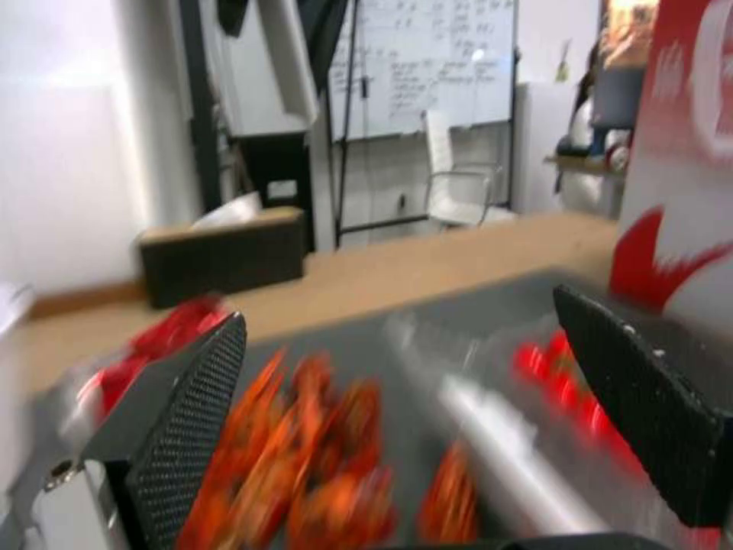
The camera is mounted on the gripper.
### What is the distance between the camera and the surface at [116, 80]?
20.2 in.

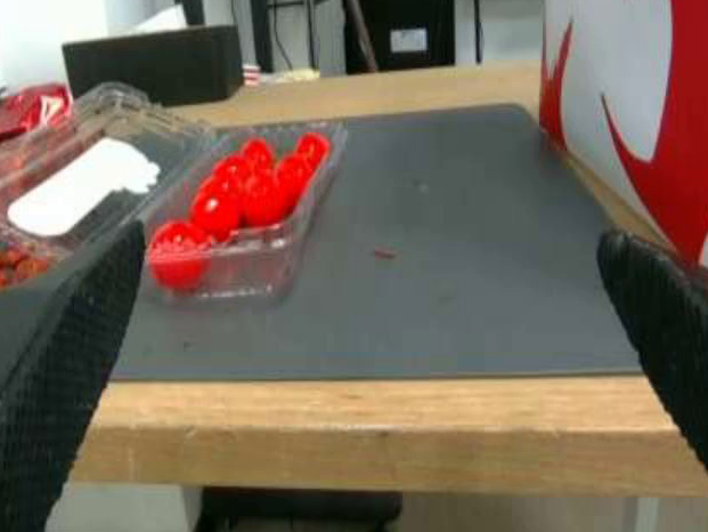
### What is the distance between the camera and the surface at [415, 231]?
13.7 in.

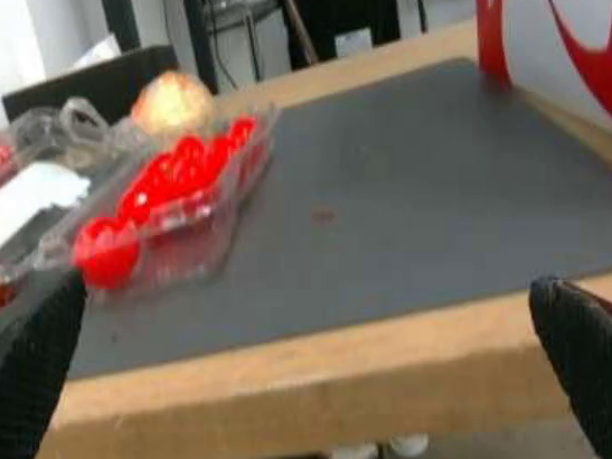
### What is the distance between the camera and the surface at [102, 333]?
9.8 in.

